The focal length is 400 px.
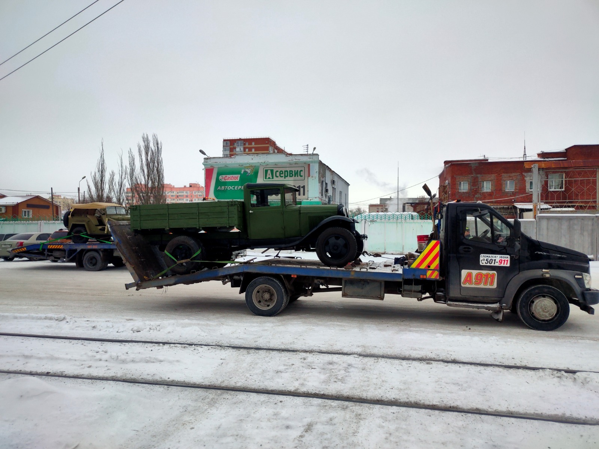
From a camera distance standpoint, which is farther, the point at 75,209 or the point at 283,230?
the point at 75,209

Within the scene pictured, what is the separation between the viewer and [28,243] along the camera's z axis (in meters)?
19.9

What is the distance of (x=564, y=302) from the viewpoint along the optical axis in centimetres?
704

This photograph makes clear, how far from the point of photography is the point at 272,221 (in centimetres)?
888

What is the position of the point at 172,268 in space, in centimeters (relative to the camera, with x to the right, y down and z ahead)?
(-288, 100, 912)

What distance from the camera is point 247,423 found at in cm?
387

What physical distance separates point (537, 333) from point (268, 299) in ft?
16.4

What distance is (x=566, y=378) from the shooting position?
16.3 feet

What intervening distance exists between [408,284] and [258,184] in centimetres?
380

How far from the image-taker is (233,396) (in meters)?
4.50

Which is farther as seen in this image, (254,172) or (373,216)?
(254,172)

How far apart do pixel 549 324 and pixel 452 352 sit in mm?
2466

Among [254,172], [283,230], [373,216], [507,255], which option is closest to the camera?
[507,255]

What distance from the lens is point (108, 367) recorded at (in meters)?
5.35

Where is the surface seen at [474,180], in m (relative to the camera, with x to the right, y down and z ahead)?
(18.51, -4.68, 42.53)

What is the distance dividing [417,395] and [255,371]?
2.03 meters

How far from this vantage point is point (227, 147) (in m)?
68.9

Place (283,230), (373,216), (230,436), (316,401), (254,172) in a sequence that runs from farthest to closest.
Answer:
(254,172) > (373,216) > (283,230) > (316,401) > (230,436)

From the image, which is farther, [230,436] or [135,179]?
[135,179]

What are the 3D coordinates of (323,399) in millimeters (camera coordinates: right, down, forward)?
(261, 1920, 4430)

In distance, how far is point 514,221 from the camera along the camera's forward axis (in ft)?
22.7

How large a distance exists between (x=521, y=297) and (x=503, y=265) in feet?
2.14

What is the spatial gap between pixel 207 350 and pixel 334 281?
10.4 ft
